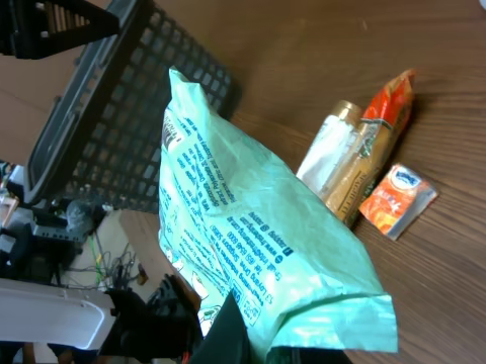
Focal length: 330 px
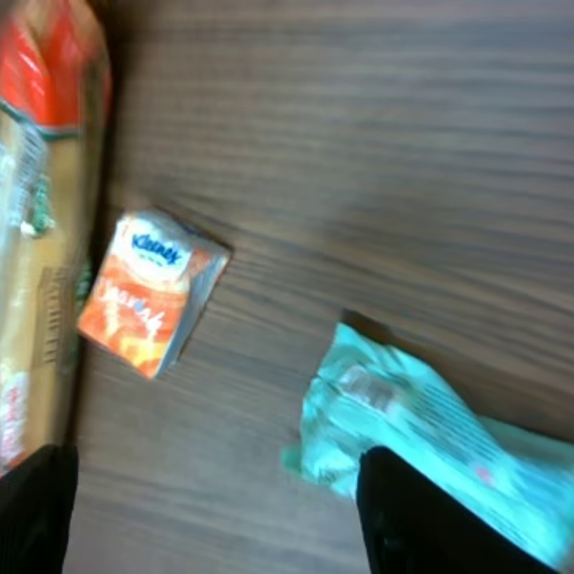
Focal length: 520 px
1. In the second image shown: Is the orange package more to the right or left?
left
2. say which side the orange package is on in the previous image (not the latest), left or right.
right
